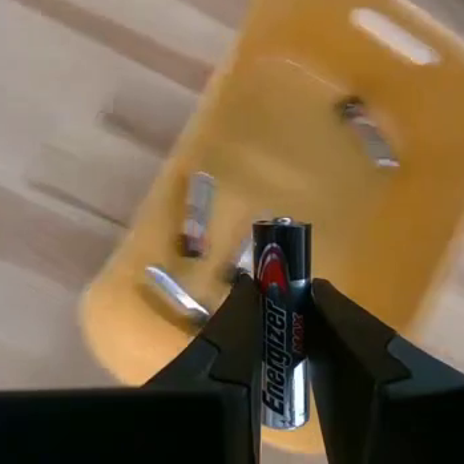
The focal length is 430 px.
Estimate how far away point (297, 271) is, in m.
0.095
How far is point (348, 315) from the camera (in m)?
0.083
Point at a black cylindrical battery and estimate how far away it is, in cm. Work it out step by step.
Pixel: (282, 311)
Endpoints: (281, 218), (281, 428)
Size in the image = 428 - 218 = 210 px
Real size: about 4.7 cm
Distance from the camera = focal length * real size / size in the image = 430 * 4.7 / 210 = 9.6 cm
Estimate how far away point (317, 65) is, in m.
0.258
